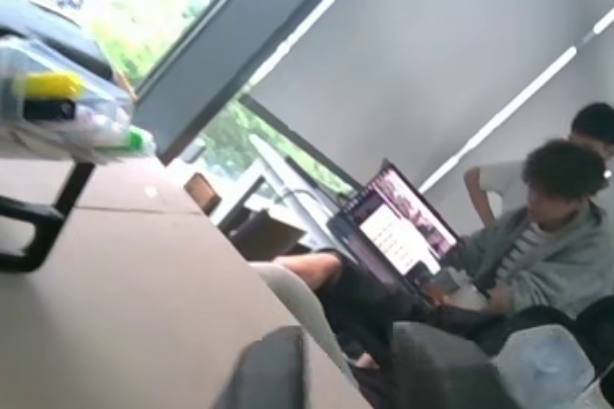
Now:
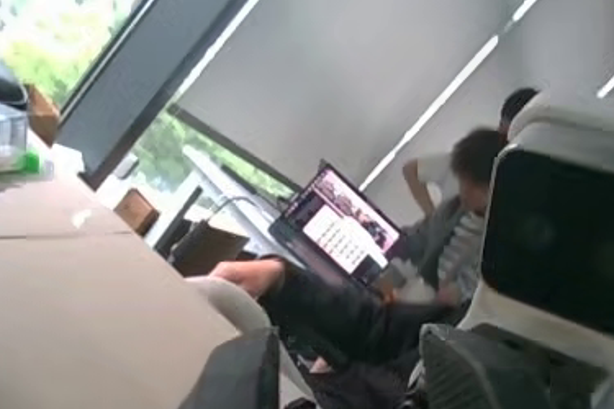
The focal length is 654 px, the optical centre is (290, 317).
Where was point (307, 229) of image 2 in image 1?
[364, 227]
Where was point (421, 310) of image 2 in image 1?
[472, 317]
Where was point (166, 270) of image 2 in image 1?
[232, 254]
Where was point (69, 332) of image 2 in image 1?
[145, 301]
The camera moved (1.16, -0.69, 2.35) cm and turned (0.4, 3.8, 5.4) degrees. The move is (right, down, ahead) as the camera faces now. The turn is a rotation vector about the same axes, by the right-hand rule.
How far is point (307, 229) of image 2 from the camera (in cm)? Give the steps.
Same point in image 1: (364, 227)
Lens distortion: small
With the camera's turn undone = (364, 227) rotated by (-0.4, -3.8, -5.4) degrees = (312, 228)
Disparity in x = 312 - 307 = 5 px, too small to triangulate
Depth: about 151.8 cm
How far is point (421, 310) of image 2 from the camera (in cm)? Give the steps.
Same point in image 1: (472, 317)
Lens distortion: small
With the camera's turn undone = (472, 317) rotated by (-0.4, -3.8, -5.4) degrees = (426, 307)
Disparity in x = 426 - 421 = 5 px, too small to triangulate
Depth: about 112.7 cm
